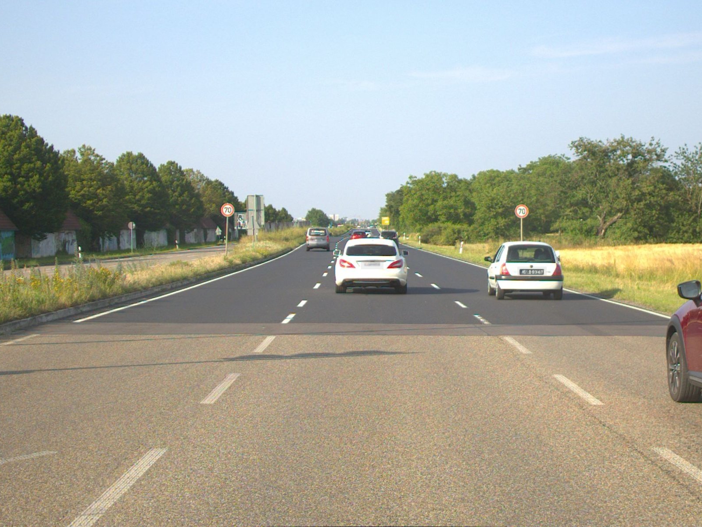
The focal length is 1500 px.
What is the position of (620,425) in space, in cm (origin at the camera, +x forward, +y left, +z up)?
(1260, -226, -135)

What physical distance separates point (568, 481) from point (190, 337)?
13489 mm

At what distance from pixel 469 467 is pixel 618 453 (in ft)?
4.25

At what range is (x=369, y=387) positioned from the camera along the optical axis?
1569 cm

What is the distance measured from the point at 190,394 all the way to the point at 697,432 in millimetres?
5109

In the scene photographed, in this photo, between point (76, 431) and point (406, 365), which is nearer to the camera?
point (76, 431)

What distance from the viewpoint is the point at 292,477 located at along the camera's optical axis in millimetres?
9778

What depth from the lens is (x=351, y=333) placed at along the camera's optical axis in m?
23.5

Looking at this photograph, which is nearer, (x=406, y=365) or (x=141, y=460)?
(x=141, y=460)

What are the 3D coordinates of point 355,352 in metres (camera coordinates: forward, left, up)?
(19.98, -0.06, -1.17)

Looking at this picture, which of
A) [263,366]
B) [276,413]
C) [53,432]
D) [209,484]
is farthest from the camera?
[263,366]

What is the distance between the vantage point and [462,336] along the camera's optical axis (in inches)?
912

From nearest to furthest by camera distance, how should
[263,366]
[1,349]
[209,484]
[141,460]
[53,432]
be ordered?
[209,484] → [141,460] → [53,432] → [263,366] → [1,349]

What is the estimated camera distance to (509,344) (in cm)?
2161

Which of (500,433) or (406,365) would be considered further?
(406,365)

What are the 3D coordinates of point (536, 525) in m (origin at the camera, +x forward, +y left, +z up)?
(8.15, -1.01, -1.41)

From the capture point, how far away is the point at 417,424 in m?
12.6

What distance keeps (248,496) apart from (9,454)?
2.37 meters

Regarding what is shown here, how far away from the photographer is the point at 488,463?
10.3 meters

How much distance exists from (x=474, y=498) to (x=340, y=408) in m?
4.77

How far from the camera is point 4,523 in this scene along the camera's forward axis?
8097mm

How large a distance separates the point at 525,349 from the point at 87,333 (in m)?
6.98

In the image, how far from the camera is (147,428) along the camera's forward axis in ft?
39.8
